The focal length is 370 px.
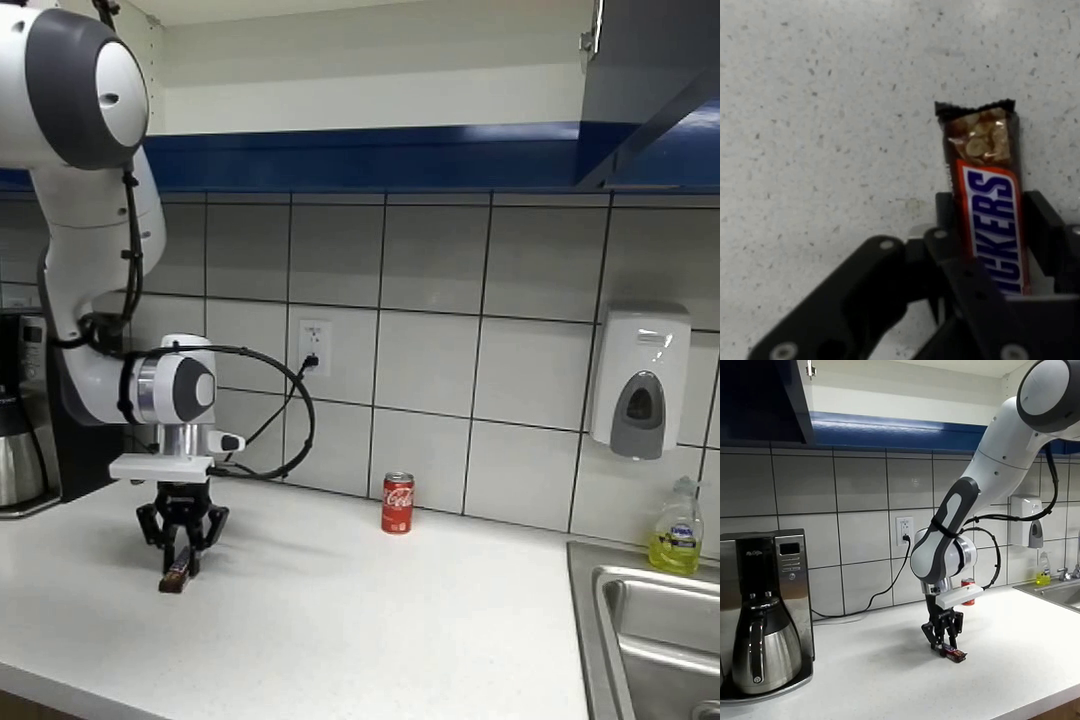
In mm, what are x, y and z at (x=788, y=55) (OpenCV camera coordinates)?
(-51, -58, 174)

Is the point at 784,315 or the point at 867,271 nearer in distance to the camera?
the point at 867,271

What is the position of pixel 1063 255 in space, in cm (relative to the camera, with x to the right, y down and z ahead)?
(4.7, 2.2, 10.2)

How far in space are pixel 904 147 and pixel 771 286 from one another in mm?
101

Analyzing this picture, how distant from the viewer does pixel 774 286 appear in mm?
195

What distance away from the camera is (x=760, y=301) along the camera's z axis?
0.197 meters

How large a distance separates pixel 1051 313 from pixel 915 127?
0.350 ft

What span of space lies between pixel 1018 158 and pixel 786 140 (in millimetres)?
110

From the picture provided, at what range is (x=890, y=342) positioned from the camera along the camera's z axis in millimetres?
189

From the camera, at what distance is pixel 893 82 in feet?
0.560

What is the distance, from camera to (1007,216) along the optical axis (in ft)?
0.513

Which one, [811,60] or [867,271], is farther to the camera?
[811,60]

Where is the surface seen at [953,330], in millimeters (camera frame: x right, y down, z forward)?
(13, 36, 86)

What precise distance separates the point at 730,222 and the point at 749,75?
7.4cm

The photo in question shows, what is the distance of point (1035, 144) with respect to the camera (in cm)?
16.9

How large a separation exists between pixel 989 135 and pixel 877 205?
0.212 feet

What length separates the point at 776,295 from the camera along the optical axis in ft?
0.642

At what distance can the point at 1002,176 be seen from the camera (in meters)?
0.154

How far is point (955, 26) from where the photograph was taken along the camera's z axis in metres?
0.164

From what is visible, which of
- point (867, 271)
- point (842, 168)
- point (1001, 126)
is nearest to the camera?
point (867, 271)

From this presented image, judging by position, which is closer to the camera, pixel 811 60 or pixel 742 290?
pixel 811 60

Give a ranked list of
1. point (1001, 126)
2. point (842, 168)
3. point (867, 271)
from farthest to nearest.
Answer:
1. point (842, 168)
2. point (1001, 126)
3. point (867, 271)

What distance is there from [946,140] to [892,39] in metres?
0.052
